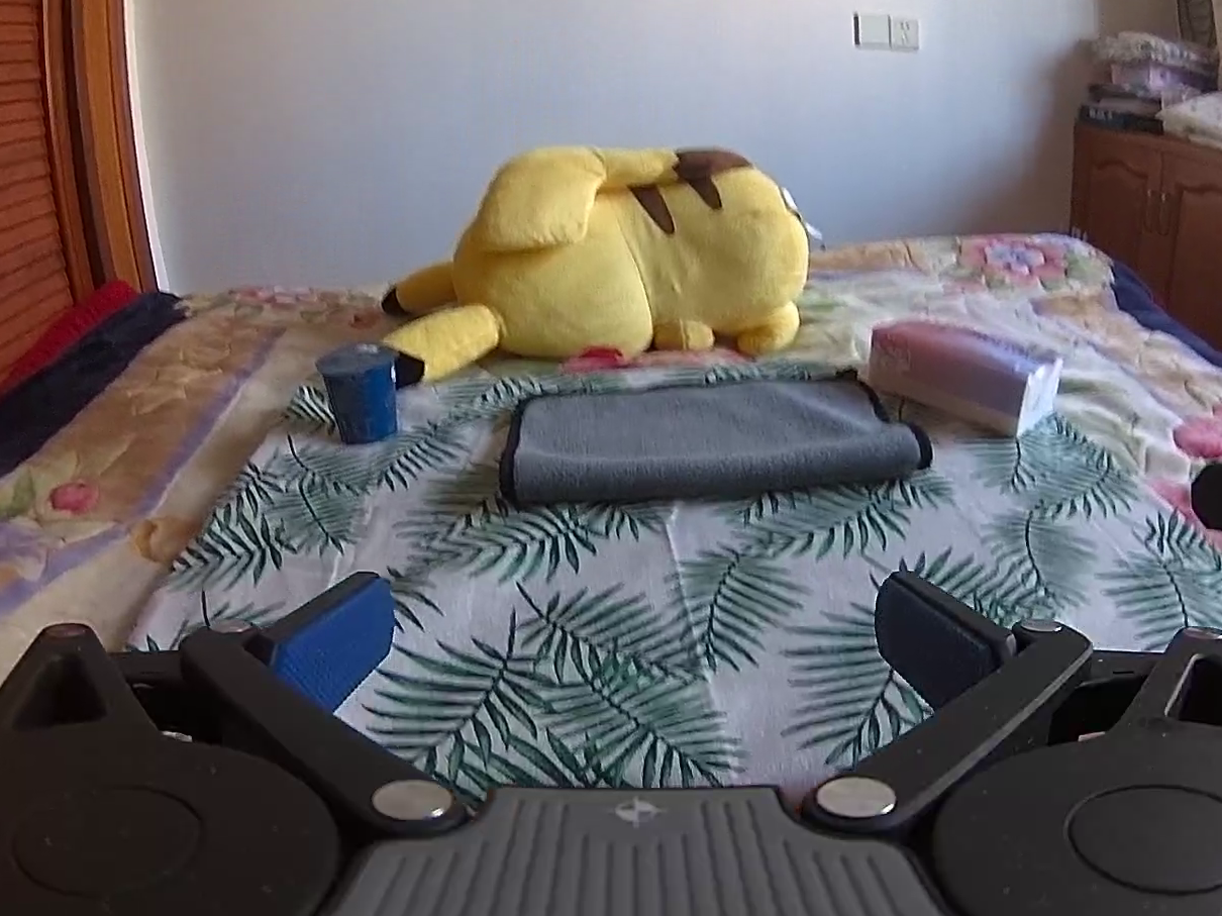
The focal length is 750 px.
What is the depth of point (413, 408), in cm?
64.4
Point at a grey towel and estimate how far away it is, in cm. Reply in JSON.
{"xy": [708, 447], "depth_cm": 53.4}
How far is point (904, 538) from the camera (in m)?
0.442
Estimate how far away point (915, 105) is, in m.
1.714
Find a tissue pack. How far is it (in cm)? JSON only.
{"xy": [965, 376], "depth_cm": 58.0}
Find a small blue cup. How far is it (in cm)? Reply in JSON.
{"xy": [359, 393], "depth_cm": 56.2}
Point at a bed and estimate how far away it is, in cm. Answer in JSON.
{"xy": [1017, 281], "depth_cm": 101.1}
